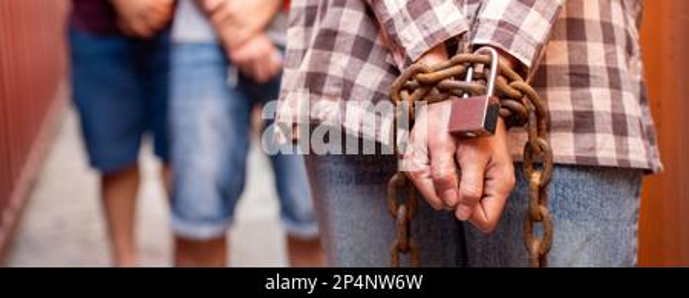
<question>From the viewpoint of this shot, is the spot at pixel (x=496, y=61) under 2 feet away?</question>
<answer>no</answer>
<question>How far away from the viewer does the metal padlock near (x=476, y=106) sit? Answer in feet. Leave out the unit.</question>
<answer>5.1</answer>
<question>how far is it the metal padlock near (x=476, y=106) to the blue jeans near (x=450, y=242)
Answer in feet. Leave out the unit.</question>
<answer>1.0</answer>
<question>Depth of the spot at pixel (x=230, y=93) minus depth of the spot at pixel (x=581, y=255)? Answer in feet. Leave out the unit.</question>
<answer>3.2</answer>
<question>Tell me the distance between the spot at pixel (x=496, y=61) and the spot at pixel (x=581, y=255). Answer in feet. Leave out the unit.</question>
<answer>1.0</answer>
